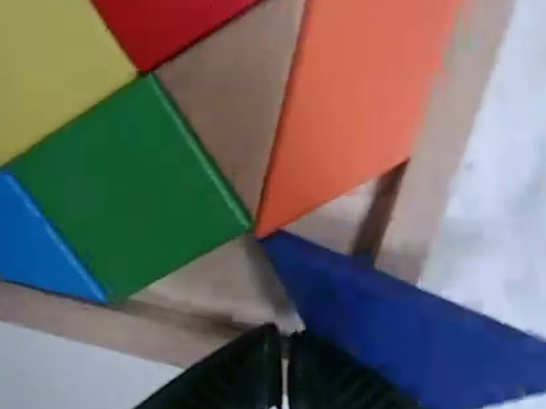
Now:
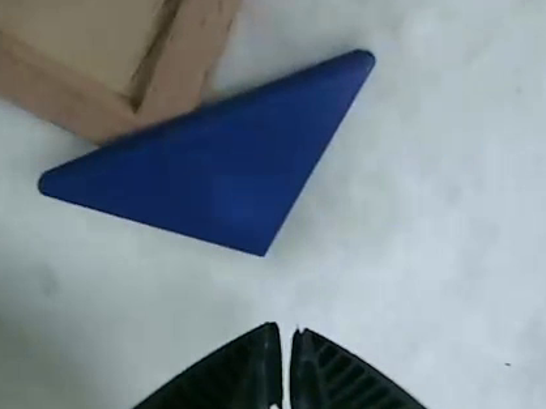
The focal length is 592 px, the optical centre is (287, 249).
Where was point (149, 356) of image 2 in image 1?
out of view
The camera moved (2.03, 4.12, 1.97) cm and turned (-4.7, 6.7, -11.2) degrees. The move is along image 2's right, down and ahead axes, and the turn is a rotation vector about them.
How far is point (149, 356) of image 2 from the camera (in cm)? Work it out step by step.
Match in image 1: out of view, so can't triangulate
Depth by eye ≈ 17.2 cm
